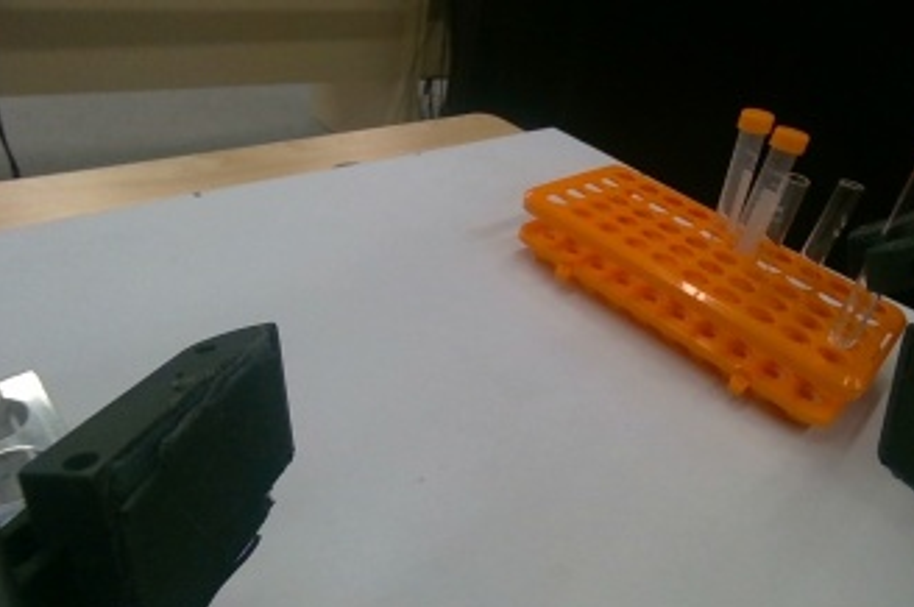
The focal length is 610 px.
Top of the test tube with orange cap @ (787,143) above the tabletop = 13 cm
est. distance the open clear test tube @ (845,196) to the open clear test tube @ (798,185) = 3 cm
